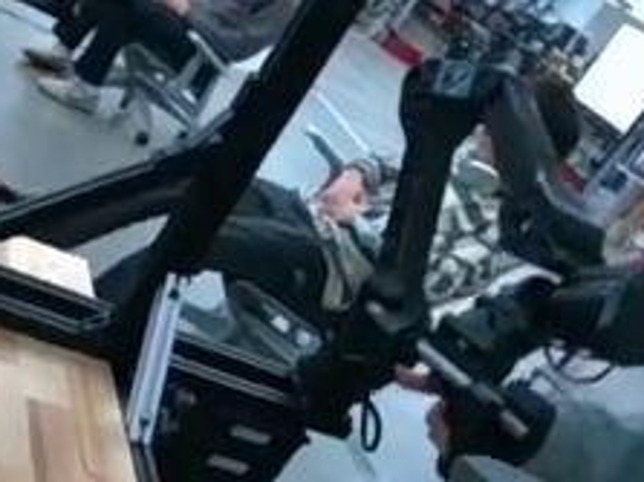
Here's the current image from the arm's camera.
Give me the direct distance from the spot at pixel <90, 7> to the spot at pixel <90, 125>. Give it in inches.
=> Roughly 89.9 inches in a straight line.
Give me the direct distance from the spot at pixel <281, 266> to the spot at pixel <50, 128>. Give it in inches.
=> Roughly 64.2 inches in a straight line.
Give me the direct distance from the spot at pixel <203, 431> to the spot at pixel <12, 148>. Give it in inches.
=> Roughly 105.1 inches in a straight line.
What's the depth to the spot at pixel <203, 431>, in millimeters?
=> It's 949 millimeters away.
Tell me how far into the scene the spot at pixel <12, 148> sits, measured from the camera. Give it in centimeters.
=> I'd estimate 335.8 centimeters.
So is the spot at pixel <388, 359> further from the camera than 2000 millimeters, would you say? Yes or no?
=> no
